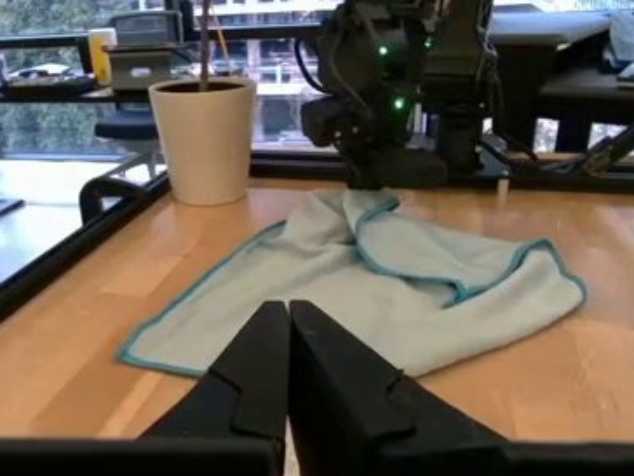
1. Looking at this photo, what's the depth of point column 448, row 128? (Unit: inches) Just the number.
28.3
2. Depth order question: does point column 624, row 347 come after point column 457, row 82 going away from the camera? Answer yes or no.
No
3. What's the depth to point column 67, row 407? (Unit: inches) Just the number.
13.5
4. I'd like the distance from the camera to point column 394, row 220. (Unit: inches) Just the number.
22.0
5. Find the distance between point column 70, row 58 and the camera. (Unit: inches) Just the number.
87.6
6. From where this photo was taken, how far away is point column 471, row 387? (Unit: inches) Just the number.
14.8
